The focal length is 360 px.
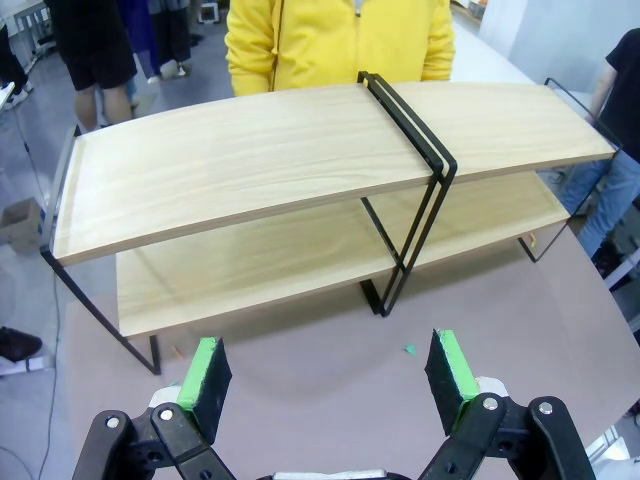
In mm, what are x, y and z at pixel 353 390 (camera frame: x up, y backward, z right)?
(-238, -562, 55)

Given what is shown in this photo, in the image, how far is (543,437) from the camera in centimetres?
7.4

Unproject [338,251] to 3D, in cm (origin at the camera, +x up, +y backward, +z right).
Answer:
(-0.9, -52.5, 2.7)

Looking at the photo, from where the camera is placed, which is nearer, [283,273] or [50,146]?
[283,273]

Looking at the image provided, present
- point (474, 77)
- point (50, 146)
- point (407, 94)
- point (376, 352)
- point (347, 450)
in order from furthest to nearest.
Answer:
point (50, 146) → point (474, 77) → point (376, 352) → point (347, 450) → point (407, 94)

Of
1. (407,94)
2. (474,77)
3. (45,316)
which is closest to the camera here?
(407,94)

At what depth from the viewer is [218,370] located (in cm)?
11.8

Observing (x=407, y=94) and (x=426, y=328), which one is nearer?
(x=407, y=94)

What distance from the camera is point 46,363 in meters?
1.205

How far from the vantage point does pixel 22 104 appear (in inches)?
92.77

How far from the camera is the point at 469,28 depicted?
5.420ft

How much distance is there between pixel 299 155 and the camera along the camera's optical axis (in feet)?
1.220

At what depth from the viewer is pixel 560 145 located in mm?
443

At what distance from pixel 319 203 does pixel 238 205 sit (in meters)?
0.076

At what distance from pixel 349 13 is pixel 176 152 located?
1.238 feet

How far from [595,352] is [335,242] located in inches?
24.92

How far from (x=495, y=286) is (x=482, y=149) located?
0.387 meters

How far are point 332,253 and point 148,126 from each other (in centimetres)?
30.5

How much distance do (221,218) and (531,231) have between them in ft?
1.770

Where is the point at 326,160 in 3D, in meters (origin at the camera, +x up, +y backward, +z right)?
(0.088, -0.369, 0.007)

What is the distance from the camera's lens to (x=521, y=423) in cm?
8.4

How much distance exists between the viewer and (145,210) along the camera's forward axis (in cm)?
31.7

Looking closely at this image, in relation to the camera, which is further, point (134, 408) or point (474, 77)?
point (474, 77)
